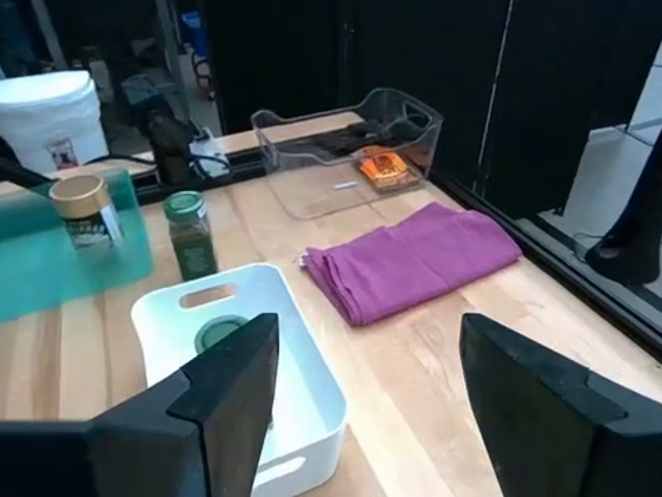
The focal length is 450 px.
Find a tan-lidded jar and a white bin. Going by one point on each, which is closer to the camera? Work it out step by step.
Tan-lidded jar: at (79, 193), depth ≈ 49.2 cm
White bin: at (39, 108), depth ≈ 169.1 cm
Compare the depths: 49.2 < 169.1
Closer to the camera: tan-lidded jar
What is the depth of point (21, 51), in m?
2.27
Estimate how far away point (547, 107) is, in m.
1.69
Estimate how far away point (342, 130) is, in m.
0.84
